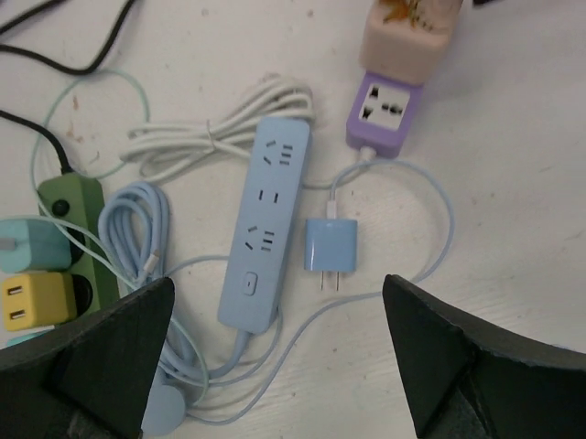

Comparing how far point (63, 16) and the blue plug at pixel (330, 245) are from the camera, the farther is point (63, 16).
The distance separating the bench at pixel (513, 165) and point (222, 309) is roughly eleven inches.
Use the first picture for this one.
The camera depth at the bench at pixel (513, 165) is twelve inches.
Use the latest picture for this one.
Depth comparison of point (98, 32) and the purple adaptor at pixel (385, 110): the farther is point (98, 32).
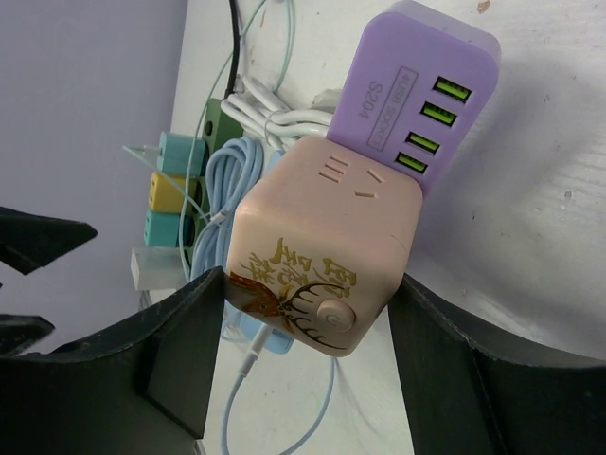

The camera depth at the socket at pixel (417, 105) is five inches.
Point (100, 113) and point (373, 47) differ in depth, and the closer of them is point (373, 47).
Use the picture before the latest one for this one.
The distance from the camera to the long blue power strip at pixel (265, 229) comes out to eleven inches.
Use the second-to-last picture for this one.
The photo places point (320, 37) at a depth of thirteen inches.
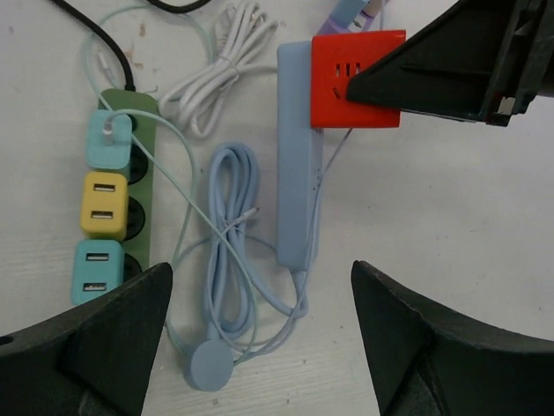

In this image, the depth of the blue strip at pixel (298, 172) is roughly ten inches.
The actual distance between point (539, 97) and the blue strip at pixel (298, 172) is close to twenty-two inches.
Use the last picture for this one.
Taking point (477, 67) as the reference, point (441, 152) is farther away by eleven inches.
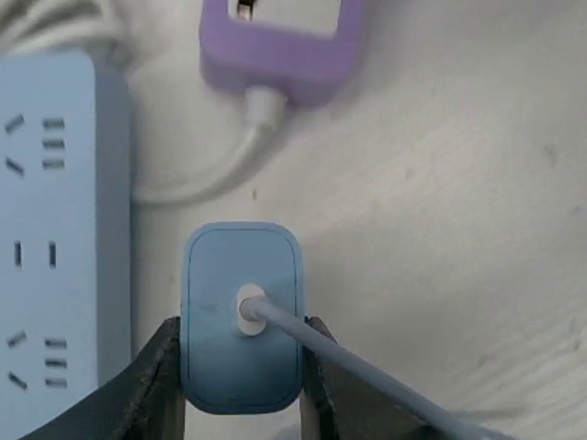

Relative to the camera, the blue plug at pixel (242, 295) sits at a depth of five inches.
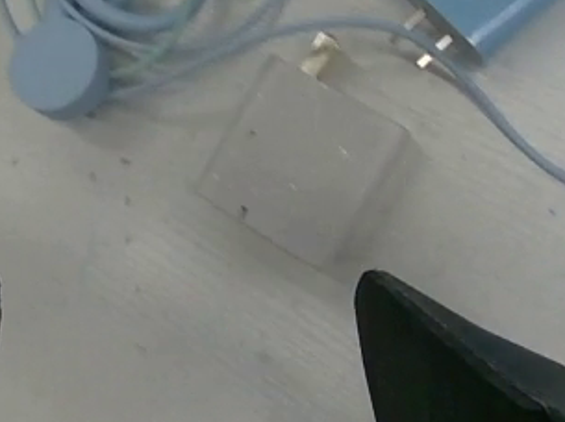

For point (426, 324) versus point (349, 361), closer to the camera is point (426, 324).
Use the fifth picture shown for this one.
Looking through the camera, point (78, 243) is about twelve inches away.
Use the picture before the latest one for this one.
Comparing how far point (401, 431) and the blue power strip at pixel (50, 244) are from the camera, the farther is the blue power strip at pixel (50, 244).
